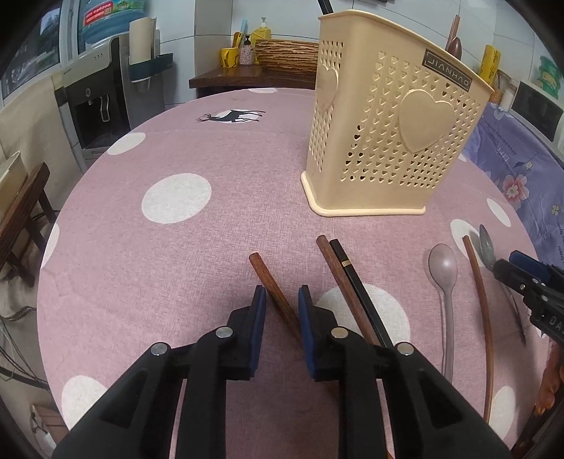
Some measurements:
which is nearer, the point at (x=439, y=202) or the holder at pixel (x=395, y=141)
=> the holder at pixel (x=395, y=141)
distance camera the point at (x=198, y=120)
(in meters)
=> 0.293 meters
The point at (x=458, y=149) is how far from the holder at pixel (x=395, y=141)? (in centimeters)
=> 7.5 centimeters
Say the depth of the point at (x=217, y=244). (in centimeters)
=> 15.1 centimeters
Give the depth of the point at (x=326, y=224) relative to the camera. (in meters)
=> 0.172 meters
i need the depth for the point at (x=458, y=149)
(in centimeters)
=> 12.9 centimeters
